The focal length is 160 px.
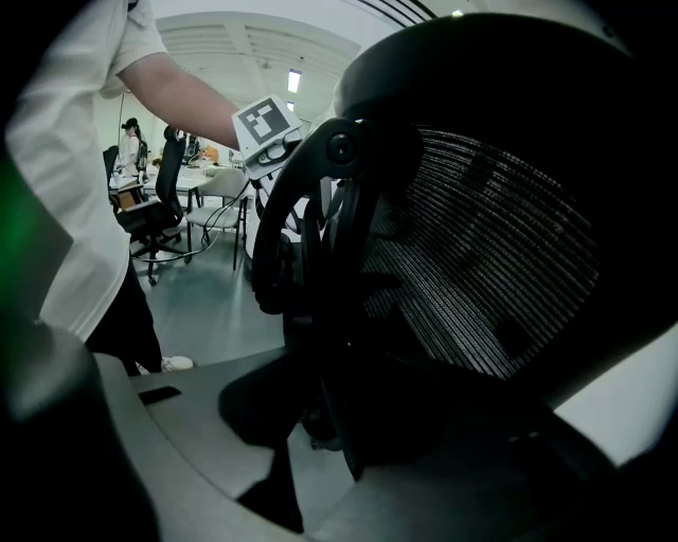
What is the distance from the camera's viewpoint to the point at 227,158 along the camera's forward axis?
4.199 m

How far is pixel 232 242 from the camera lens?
153.9 centimetres

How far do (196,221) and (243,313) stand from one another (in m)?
0.801

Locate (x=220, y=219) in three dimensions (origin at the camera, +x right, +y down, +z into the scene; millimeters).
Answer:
(-957, -380, 1091)

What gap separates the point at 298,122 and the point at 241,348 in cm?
108.4

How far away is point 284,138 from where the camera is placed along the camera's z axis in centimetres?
17.7

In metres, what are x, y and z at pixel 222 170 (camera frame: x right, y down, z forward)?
(-1.052, -0.866, 1.126)

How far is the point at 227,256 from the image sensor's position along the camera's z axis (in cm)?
135.5

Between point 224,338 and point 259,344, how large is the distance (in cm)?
22.6

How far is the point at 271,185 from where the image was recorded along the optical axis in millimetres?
208

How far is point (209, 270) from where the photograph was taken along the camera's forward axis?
1.150 m

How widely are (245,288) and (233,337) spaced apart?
1.407ft

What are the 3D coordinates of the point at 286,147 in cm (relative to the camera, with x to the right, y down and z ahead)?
(-7.4, -16.6, 18.7)

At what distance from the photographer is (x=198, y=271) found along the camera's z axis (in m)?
1.094

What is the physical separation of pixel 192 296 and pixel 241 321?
1.427 ft

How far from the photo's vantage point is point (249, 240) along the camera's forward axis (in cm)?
111.5

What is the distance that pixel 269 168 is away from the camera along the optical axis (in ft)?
0.662
